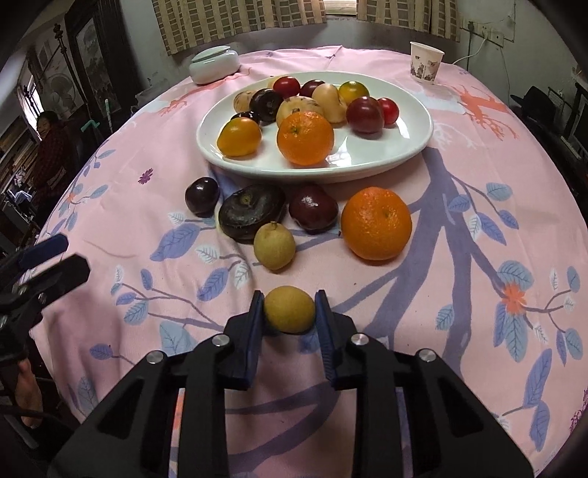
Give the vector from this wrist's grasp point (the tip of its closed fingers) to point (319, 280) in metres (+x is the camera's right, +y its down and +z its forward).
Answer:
(0.016, -0.012, 0.007)

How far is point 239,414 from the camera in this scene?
0.093 meters

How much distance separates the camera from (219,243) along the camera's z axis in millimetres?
159

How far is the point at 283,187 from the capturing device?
6.38 inches

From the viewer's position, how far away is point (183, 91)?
45.1 centimetres

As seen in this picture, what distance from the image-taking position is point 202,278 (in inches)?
5.71

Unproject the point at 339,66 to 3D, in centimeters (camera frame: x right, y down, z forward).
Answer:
(10.5, -38.0, 37.8)

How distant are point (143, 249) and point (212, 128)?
15.5 cm

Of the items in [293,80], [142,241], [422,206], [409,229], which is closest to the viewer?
[409,229]

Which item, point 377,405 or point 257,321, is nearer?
point 377,405

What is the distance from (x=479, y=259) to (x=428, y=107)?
25.0 cm

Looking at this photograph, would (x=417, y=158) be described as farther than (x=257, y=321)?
Yes

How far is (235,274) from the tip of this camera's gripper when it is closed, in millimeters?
41

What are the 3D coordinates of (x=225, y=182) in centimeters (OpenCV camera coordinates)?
(-6.0, -5.3, 19.7)

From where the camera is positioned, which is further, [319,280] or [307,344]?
[319,280]

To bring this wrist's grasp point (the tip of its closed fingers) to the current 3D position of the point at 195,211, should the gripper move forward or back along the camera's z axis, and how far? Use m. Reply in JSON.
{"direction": "forward", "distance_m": 0.045}

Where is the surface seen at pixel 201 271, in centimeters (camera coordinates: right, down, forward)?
(-6.2, 2.2, 14.8)

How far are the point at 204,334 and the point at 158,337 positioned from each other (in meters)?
0.037

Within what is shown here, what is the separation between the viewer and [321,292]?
117mm

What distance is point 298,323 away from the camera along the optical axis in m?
0.110

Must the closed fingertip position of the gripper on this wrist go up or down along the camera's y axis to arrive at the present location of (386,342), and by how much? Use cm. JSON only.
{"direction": "down", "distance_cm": 2.0}

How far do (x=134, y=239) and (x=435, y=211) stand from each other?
0.265 meters

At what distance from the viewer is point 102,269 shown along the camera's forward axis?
0.543 ft

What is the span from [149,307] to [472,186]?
0.289m

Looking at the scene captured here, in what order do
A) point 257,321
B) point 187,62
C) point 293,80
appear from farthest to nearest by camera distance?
point 187,62
point 293,80
point 257,321

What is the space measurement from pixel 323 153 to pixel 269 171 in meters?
0.051

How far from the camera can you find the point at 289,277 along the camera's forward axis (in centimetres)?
14.0
